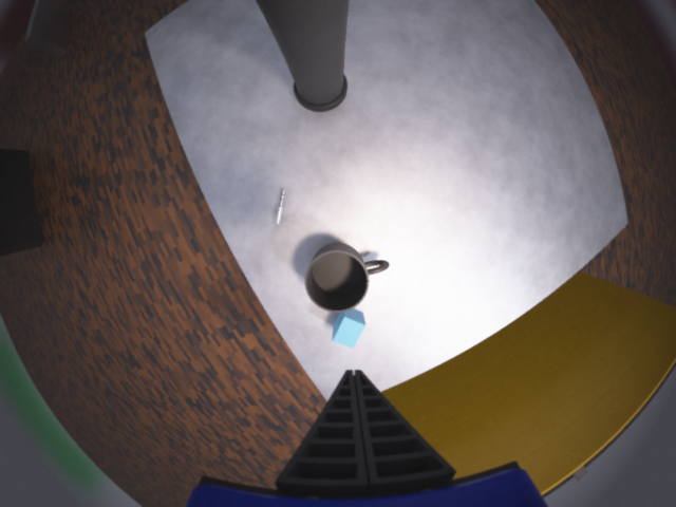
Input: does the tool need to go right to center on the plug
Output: No.
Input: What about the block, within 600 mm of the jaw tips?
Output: Yes.
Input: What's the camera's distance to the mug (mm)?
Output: 444
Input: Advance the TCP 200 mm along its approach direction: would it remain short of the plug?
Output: Yes.
